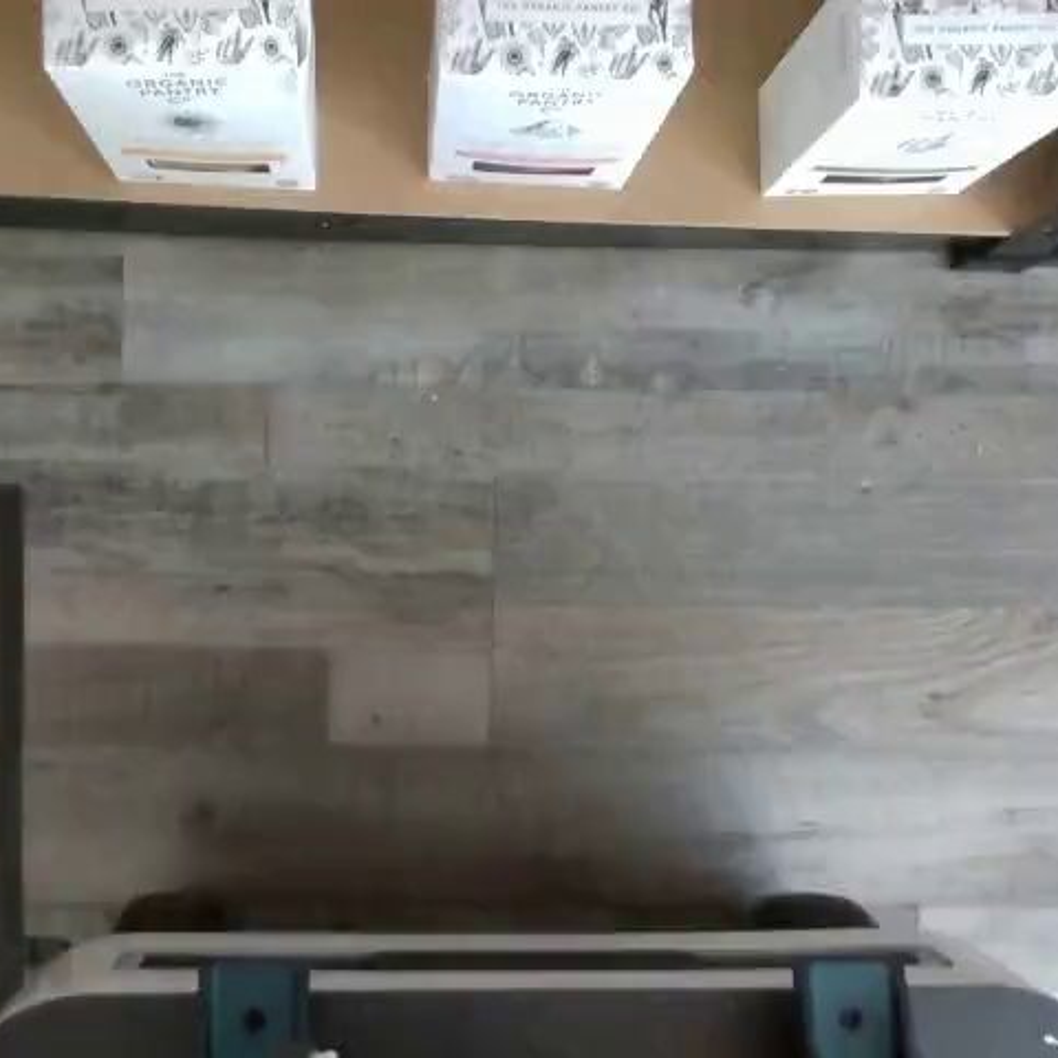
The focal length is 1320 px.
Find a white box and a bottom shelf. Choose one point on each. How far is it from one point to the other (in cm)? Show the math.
White box: pixel (179, 89), depth ≈ 65.3 cm
Bottom shelf: pixel (373, 131), depth ≈ 81.1 cm
Offset in the image plane ≈ 9.4 cm
Depth offset = 81.1 - 65.3 = 15.8 cm
Total distance = √(offset in the image plane² + depth offset²) = √(9.4² + 15.8²) = 18.4 cm
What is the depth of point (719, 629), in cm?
87.9
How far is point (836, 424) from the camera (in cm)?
88.6
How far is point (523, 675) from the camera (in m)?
0.874
